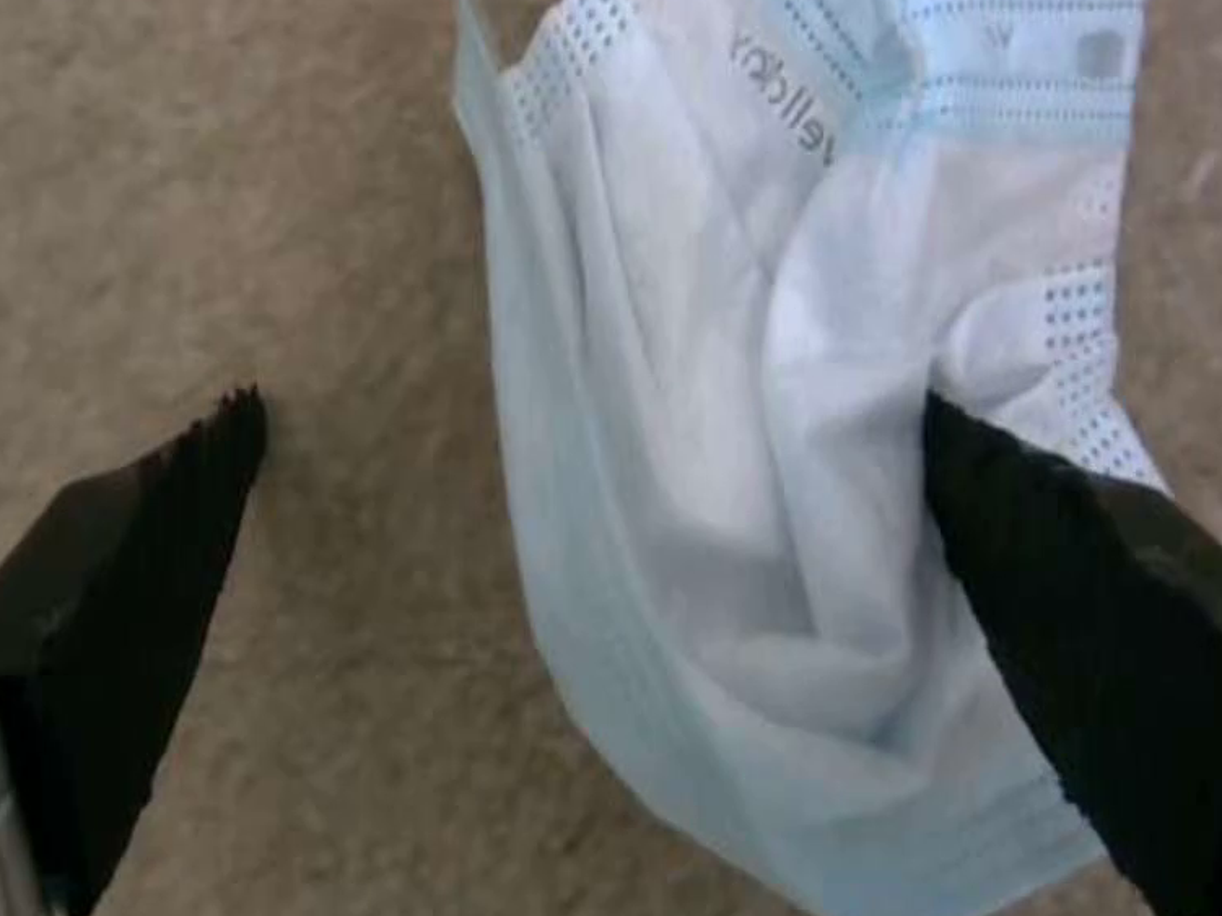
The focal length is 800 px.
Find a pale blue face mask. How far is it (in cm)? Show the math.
Position in the image: (773, 379)
Edges: (496, 399), (1114, 382)
Size in pixels = sqrt((1114 - 496)^2 + (399 - 382)^2) = 618 px
Physical size: about 9.1 cm
Distance = focal length * physical size / size in pixels = 800 * 9.1 / 618 = 11.8 cm
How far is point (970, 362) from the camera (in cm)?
11.8
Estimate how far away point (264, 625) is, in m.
0.117
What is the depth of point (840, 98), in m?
0.121
